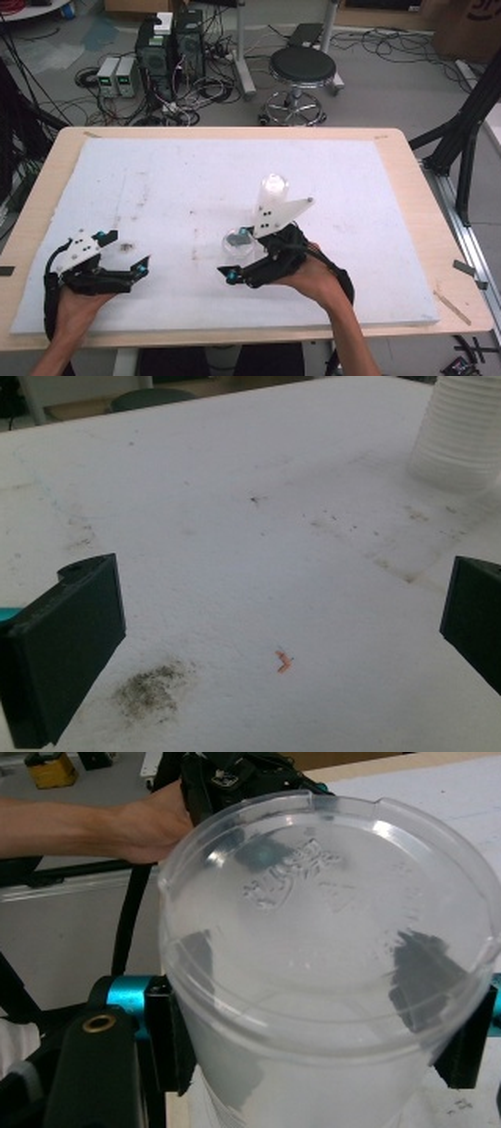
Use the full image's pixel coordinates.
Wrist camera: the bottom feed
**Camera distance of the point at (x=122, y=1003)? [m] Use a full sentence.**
Looking through the camera, the point at (x=122, y=1003) is about 0.080 metres away.

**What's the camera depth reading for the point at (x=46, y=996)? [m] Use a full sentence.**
In camera coordinates, the point at (x=46, y=996) has a depth of 1.062 metres.

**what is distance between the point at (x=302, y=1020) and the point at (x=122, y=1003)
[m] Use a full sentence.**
The real-world distance between the point at (x=302, y=1020) and the point at (x=122, y=1003) is approximately 0.044 metres.

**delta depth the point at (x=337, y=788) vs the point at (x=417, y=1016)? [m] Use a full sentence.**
The offset in depth of the point at (x=337, y=788) relative to the point at (x=417, y=1016) is 0.394 metres.

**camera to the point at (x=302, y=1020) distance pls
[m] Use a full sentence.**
The point at (x=302, y=1020) lies at roughly 0.061 metres from the camera.

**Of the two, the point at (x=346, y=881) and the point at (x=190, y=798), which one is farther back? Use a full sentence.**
Between the point at (x=346, y=881) and the point at (x=190, y=798), the greater distance from the camera belongs to the point at (x=190, y=798).

